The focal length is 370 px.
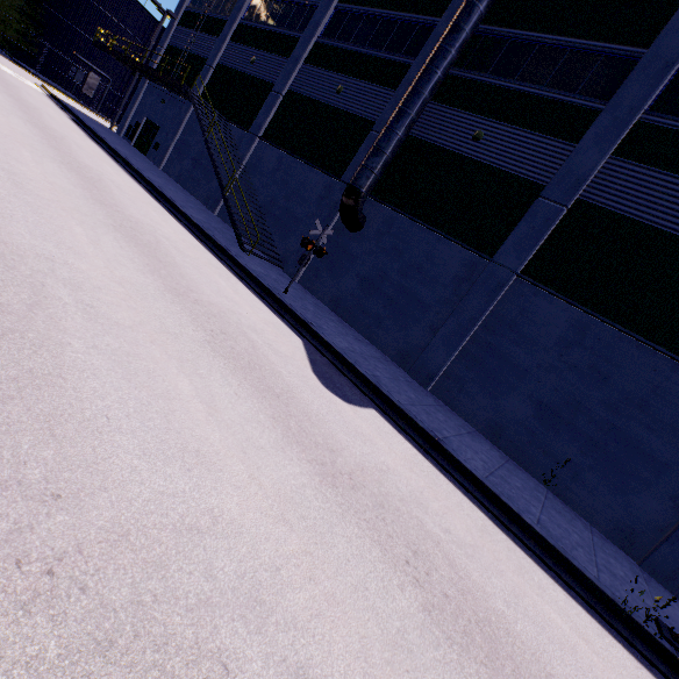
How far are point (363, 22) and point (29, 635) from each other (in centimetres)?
2371

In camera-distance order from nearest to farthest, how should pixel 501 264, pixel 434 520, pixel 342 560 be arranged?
pixel 342 560 < pixel 434 520 < pixel 501 264

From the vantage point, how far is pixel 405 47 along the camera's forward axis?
16.5 meters

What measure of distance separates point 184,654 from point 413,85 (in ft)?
55.4

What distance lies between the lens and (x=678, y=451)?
32.3 ft

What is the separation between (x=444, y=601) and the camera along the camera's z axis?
432cm

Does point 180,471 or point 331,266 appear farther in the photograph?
point 331,266

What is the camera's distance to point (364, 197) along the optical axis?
49.2 ft

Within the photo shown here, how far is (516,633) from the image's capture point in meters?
4.64

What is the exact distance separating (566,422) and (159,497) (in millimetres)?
11557

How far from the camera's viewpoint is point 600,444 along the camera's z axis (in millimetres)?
10699

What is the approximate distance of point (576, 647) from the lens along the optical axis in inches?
204

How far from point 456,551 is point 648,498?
799 centimetres

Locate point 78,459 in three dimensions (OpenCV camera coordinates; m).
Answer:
(-2.15, 0.99, 3.05)

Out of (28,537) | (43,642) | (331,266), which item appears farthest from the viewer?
(331,266)

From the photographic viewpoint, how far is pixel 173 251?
33.8ft

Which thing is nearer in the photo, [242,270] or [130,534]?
[130,534]

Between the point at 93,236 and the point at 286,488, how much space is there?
677 centimetres

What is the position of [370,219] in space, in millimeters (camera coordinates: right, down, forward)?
(1320, -5177, 15926)

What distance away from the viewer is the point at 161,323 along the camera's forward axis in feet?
19.8

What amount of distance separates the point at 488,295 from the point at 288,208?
10869mm

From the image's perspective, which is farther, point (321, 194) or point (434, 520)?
point (321, 194)

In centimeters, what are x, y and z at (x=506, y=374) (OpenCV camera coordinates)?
(543, 115, 1223)
